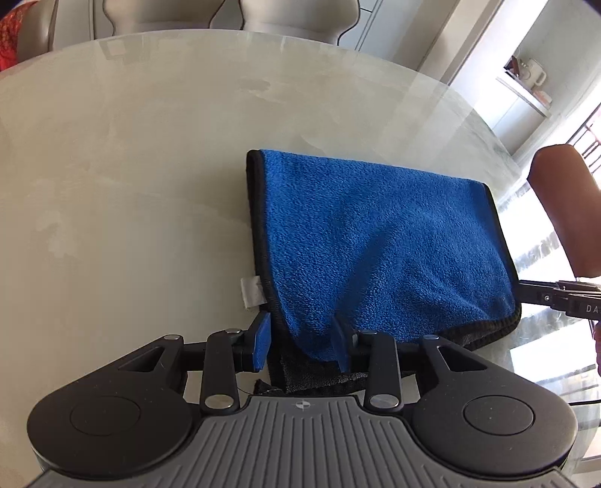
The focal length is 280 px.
I want the depth gap: how far behind the spot at pixel (172, 351) is the white tag at (251, 292) (cm)? No need to be exact. Don't use digits.
=> nine centimetres
I want the depth gap: how far behind the spot at pixel (380, 398) is the towel at (375, 240) (cm)? No need to be exact. Don't use digits.
=> fourteen centimetres
I want the depth gap: how far behind the pale table at (131, 168) is the spot at pixel (223, 147) (cm)? No need to be exact. Don't use digits.
=> four centimetres
The spot at pixel (166, 241) further away than the spot at pixel (227, 91)?
=> no
Let me know the depth of the spot at pixel (308, 310). In cm, please. No need to be exact. Don't use digits.
=> seventeen centimetres
Please report the distance between the lens and the spot at pixel (343, 253). In cm, please. No need to be exact. Don't use digits.
=> nineteen centimetres
Measure the straight-line distance from the pale table at (131, 168) to the white tag at (251, 292). In cm, please. No need to be exact. Don't use digits.
=> fifteen centimetres
what is distance between the spot at pixel (227, 91) and the towel at (375, 240)
In cm, please. No need to be exact. Don't use digits.
=> twenty-four centimetres
